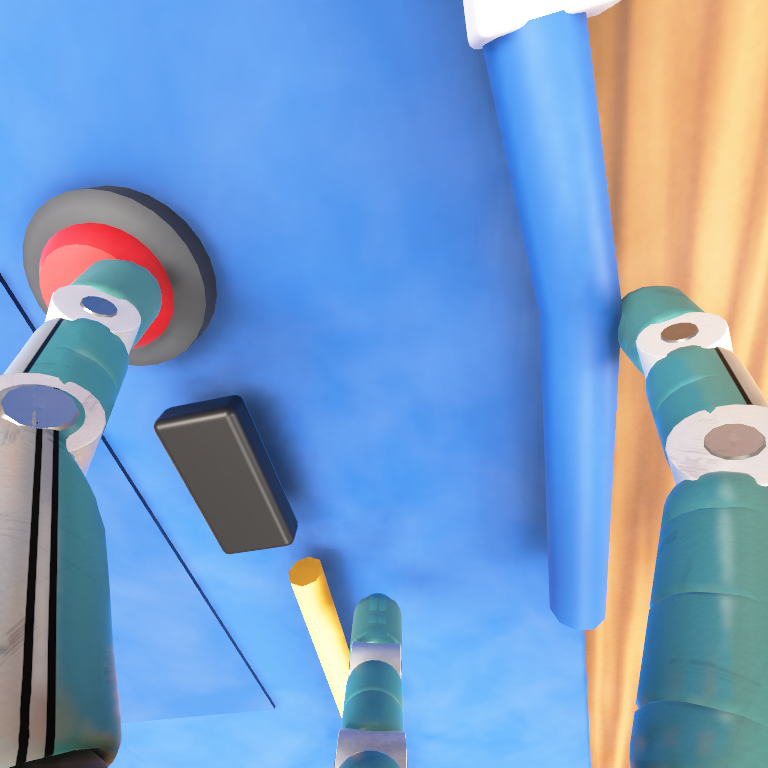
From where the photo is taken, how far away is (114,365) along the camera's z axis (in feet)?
0.286

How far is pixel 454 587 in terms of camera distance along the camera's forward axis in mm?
203

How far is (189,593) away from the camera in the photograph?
20.9 cm

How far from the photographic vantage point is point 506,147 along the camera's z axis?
0.100 m

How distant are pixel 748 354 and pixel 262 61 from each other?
0.175 meters

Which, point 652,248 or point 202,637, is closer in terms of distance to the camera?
point 652,248

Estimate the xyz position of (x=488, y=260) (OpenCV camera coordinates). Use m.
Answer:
(0.031, -0.036, 0.134)

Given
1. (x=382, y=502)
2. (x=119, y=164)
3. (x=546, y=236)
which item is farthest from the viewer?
(x=382, y=502)

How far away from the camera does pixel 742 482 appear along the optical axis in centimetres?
6.1

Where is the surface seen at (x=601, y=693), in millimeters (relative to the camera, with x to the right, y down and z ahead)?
(122, 174, 256)

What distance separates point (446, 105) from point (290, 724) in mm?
315

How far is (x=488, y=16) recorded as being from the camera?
82 mm

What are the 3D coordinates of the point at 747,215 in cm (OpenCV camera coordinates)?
(10.8, -5.0, 13.5)

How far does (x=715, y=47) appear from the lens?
0.116m

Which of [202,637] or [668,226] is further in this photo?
[202,637]

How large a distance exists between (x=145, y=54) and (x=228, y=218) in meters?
0.041

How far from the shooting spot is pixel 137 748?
0.286 meters

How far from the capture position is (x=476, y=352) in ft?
0.487

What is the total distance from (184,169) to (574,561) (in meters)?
0.167

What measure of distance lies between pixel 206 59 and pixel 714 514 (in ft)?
0.463

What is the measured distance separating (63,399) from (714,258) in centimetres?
17.2

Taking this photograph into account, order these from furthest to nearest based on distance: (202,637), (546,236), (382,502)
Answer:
1. (202,637)
2. (382,502)
3. (546,236)

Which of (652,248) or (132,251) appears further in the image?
(652,248)
